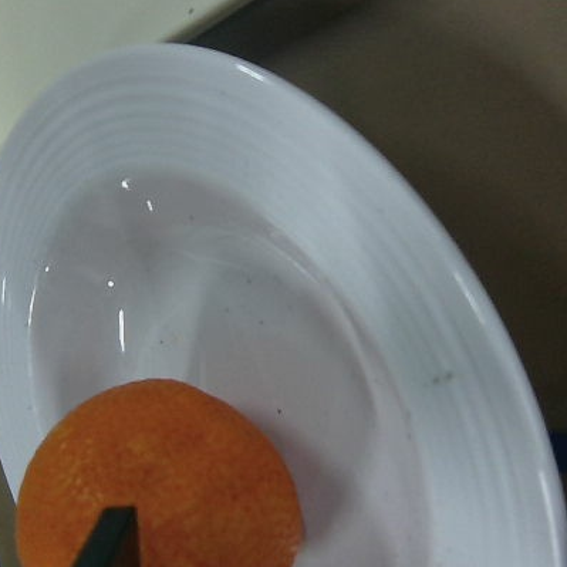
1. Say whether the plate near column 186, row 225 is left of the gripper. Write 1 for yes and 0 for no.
1
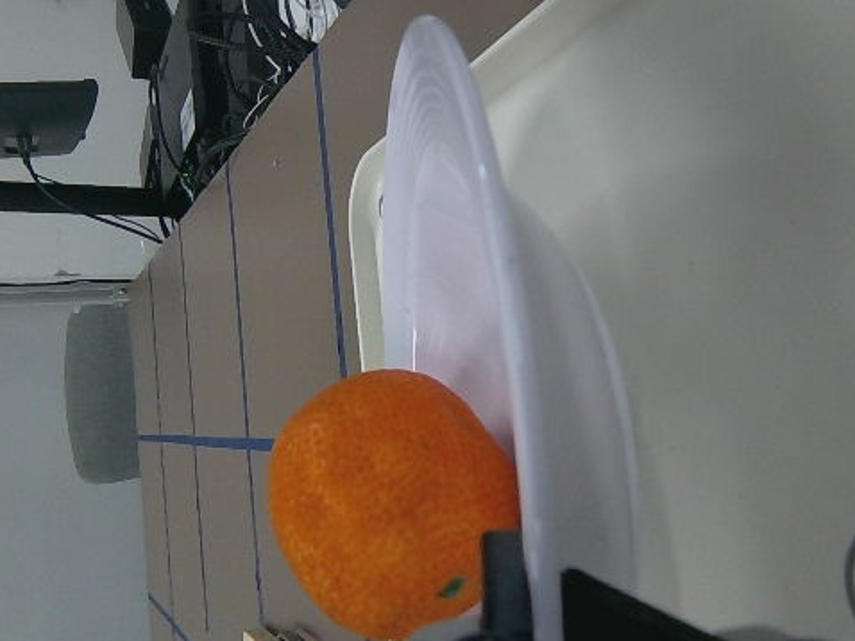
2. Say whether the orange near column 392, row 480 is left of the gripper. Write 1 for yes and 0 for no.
1
